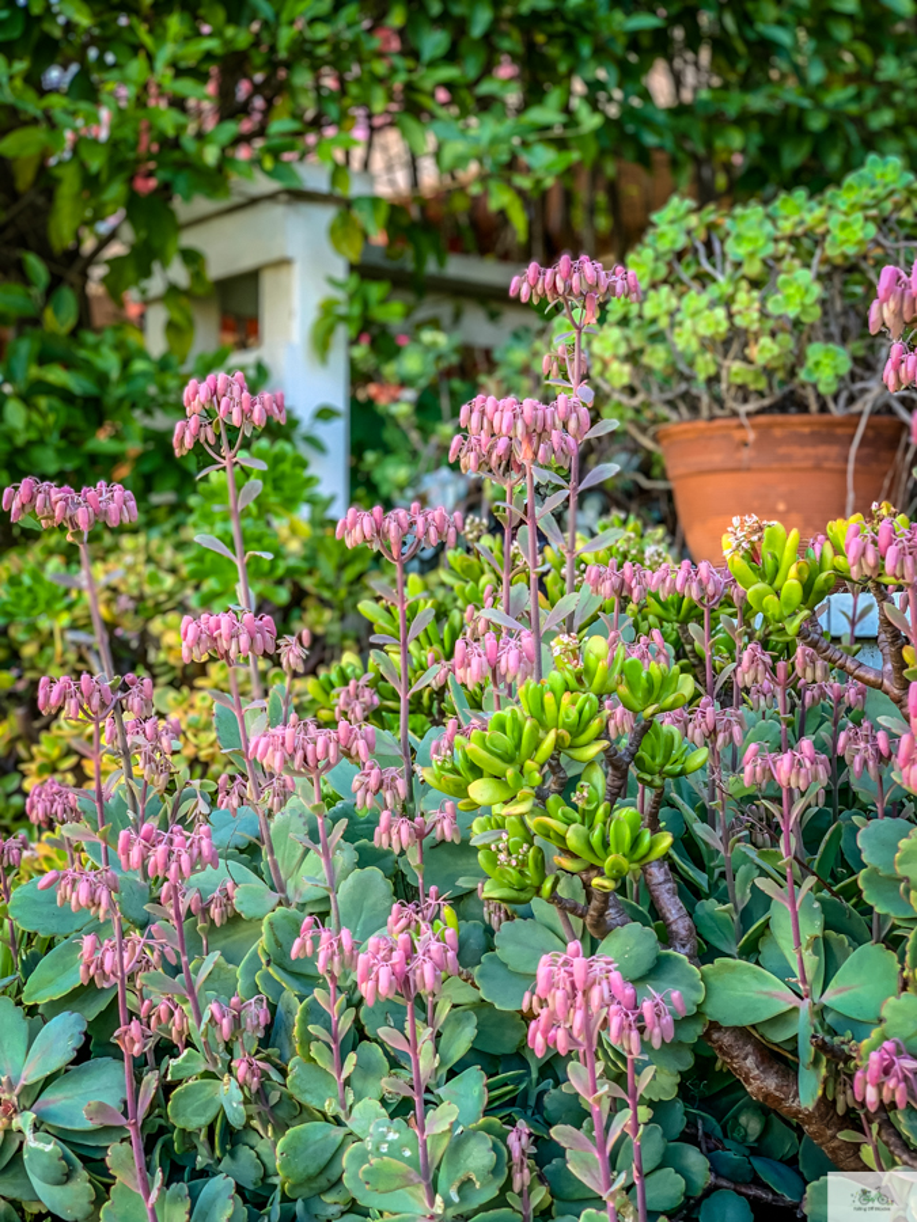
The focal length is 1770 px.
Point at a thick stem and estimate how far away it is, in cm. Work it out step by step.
Pixel: (239, 546)
Edges: (220, 421), (258, 698)
Size in the image = √((258 − 220)² + (698 − 421)²) = 280 px
Physical size ≈ 16.0 cm
Distance = focal length × physical size ÷ size in the image = 1770 × 16.0 ÷ 280 = 101.1 cm
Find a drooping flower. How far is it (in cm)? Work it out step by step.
Pixel: (400, 530)
Edges: (337, 530), (461, 528)
Size in the image = √((461 − 337)² + (530 − 528)²) = 124 px
Physical size ≈ 6.6 cm
Distance = focal length × physical size ÷ size in the image = 1770 × 6.6 ÷ 124 = 94.2 cm
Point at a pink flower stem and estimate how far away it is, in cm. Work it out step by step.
Pixel: (575, 471)
Edges: (569, 629), (572, 311)
Size in the image = √((572 − 569)² + (629 − 311)²) = 318 px
Physical size ≈ 18.0 cm
Distance = focal length × physical size ÷ size in the image = 1770 × 18.0 ÷ 318 = 100.2 cm
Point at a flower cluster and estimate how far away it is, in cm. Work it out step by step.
Pixel: (594, 1005)
Edges: (526, 994), (682, 1016)
Size in the image = √((682 − 526)² + (1016 − 994)²) = 158 px
Physical size ≈ 7.1 cm
Distance = focal length × physical size ÷ size in the image = 1770 × 7.1 ÷ 158 = 79.5 cm
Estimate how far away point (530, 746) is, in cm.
87.6
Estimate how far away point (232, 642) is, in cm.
93.9
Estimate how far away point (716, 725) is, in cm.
96.0
